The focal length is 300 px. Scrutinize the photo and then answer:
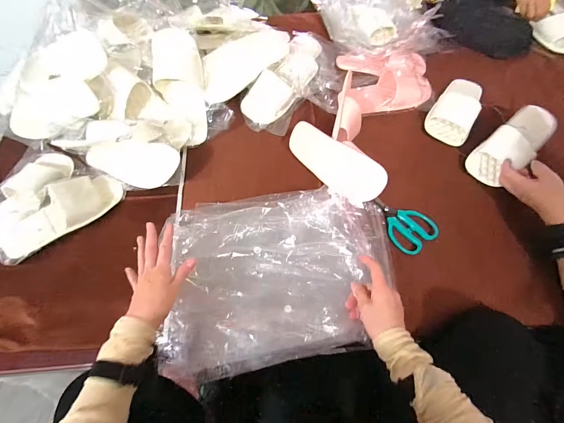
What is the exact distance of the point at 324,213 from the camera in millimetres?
585

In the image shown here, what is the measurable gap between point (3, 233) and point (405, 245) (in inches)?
31.12

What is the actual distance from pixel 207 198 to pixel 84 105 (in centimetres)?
37.1

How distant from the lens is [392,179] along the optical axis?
0.657 metres

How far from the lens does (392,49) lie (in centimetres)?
78.1

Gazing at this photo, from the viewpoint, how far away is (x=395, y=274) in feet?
1.851

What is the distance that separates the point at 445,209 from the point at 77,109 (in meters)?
0.854

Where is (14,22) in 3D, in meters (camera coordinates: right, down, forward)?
(-1.226, -0.865, 1.368)

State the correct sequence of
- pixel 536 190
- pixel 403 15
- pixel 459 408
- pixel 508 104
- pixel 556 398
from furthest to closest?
1. pixel 403 15
2. pixel 508 104
3. pixel 556 398
4. pixel 536 190
5. pixel 459 408

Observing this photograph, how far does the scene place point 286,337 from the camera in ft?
1.650

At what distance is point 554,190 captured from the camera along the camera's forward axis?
0.545m

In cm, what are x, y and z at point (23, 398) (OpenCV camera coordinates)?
(-97.8, 71.0, 113.3)

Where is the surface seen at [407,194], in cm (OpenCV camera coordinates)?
(26.9, -3.7, 64.0)

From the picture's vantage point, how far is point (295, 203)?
60.6 centimetres

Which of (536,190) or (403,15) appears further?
(403,15)

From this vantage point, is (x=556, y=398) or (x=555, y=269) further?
(x=556, y=398)

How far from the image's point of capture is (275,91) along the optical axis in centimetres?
71.7

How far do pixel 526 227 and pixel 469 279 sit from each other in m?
0.170

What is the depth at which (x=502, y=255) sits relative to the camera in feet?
1.808

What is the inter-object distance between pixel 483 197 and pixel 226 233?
0.530m

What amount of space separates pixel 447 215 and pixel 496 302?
17.9 cm

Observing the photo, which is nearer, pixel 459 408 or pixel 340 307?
pixel 459 408

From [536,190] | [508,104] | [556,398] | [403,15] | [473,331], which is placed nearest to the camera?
[473,331]
